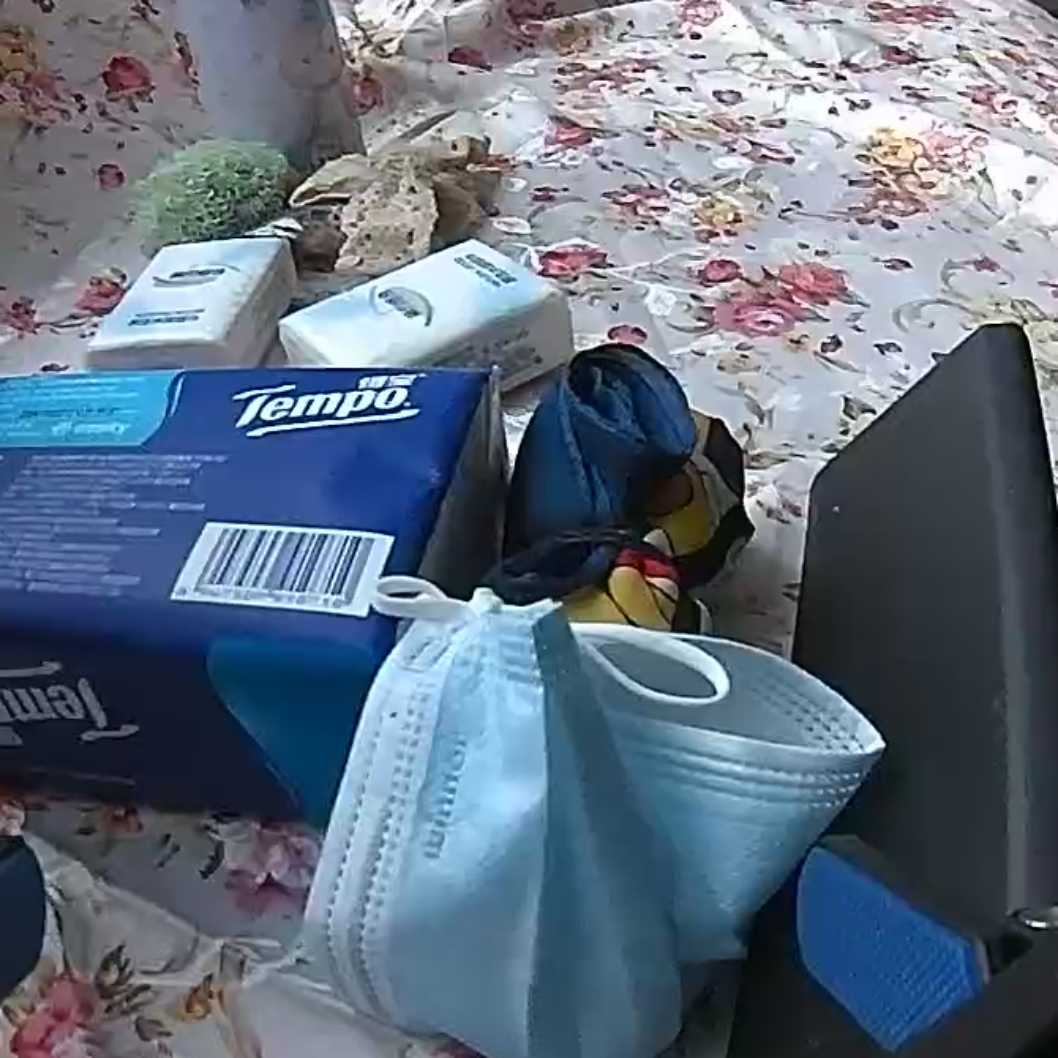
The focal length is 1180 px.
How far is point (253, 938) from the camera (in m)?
0.222
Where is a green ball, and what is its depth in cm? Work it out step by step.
Pixel: (212, 182)
Edge pixels: (132, 205), (295, 176)
Apparent span = sqrt((295 - 132)^2 + (205 - 176)^2) = 166 px
True span ≈ 6.1 cm
Distance = focal length * true span / apparent span = 1180 * 6.1 / 166 = 43.4 cm
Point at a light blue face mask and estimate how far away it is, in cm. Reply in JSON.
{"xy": [558, 828], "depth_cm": 16.8}
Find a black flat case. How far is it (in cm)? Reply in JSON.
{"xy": [940, 610], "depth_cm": 19.9}
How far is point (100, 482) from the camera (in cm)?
24.1
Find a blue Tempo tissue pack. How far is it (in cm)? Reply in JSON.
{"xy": [149, 569], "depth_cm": 21.8}
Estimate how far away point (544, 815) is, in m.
0.167
